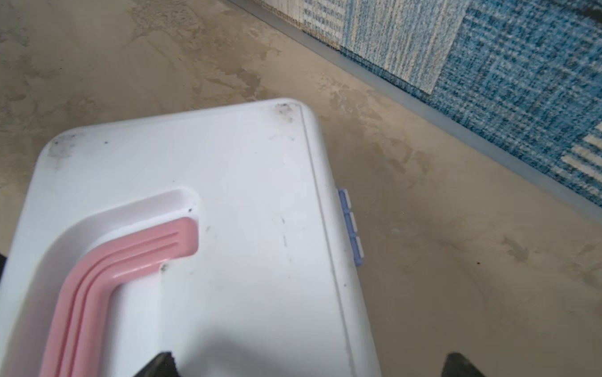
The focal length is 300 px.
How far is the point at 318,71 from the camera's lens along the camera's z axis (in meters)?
0.359

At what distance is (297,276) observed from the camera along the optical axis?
4.41 inches

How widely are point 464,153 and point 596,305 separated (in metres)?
0.152

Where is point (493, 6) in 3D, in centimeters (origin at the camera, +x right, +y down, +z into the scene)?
(16.5, -14.5, 25.9)

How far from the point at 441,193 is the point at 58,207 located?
27.2 centimetres

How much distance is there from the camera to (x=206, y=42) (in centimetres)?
39.5

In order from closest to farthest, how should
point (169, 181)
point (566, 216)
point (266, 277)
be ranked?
point (266, 277) < point (169, 181) < point (566, 216)

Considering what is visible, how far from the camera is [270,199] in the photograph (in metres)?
0.129

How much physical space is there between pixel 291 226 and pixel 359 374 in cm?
5.5

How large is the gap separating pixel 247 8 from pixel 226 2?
0.030 metres

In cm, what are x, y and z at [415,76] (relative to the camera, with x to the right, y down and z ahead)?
(13.3, -11.9, 34.8)

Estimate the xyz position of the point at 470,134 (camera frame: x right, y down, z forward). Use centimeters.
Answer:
(18.7, -5.4, 32.9)

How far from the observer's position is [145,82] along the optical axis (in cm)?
36.2

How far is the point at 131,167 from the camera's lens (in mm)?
140

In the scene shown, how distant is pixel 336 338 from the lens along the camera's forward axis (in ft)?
0.330

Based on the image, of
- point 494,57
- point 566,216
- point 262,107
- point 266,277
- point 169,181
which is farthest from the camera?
point 494,57

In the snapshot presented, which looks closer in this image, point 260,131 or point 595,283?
point 260,131

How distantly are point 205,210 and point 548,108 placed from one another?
12.31 inches

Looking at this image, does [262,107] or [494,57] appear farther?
[494,57]

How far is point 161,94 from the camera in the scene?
0.351m

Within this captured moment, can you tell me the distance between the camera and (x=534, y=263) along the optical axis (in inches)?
9.34

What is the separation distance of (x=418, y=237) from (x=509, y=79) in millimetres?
167

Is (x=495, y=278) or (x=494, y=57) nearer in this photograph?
(x=495, y=278)
